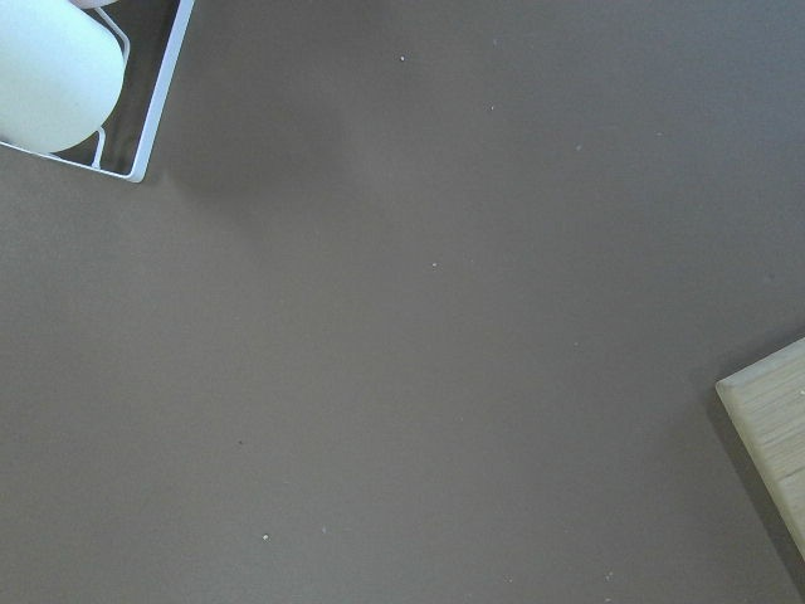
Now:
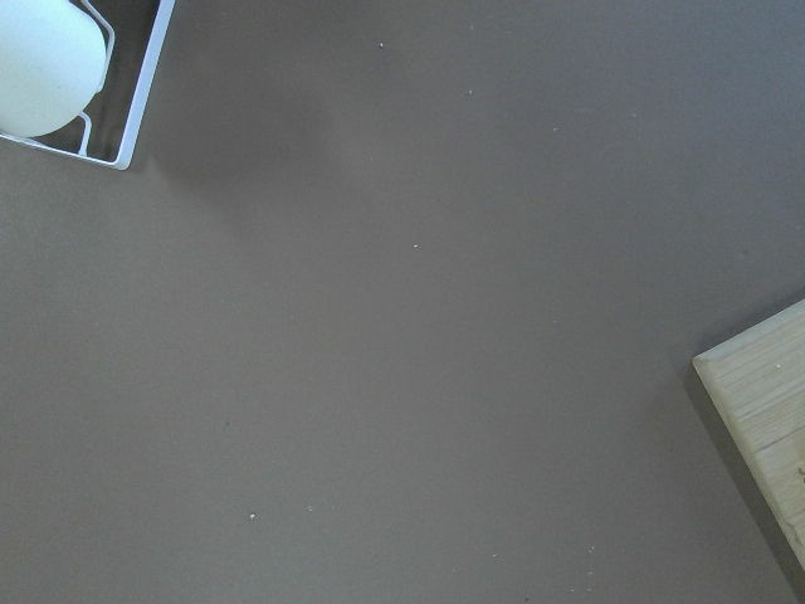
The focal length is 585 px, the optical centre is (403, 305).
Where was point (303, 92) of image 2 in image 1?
[322, 106]
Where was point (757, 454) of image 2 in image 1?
[780, 482]
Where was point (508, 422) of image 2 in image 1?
[527, 445]
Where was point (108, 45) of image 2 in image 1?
[125, 56]
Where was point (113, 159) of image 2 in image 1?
[127, 171]
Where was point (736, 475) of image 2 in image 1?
[757, 501]
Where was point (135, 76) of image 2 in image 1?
[150, 86]
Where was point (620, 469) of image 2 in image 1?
[640, 495]
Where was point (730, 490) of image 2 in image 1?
[751, 517]
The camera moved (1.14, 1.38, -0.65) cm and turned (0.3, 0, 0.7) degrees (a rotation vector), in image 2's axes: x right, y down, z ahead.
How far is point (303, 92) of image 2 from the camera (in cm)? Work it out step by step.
Match in image 1: (322, 106)
Lens distortion: small
Corrected for the turn = (322, 106) rotated by (-0.3, 0, -0.7) degrees = (320, 110)
Shift in y = 110 - 92 = 18 px
Pixels from centre = 110 - 305 = -195 px
Depth = (focal length * move down - pixels from centre * move ahead) / shift = (585 * 1.38 - (-195) * (-0.65)) / 18 = (807.3 - 126.75) / 18 = 680.55 / 18 = 37.8 cm
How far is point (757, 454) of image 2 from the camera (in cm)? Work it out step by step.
Match in image 1: (780, 482)
Lens distortion: small
Corrected for the turn = (780, 482) rotated by (-0.3, 0, -0.7) degrees = (783, 481)
Shift in y = 481 - 454 = 27 px
Pixels from centre = 481 - 305 = 176 px
Depth = (focal length * move down - pixels from centre * move ahead) / shift = (585 * 1.38 - 176 * (-0.65)) / 27 = (807.3 - (-114.4)) / 27 = 921.7 / 27 = 34.1 cm
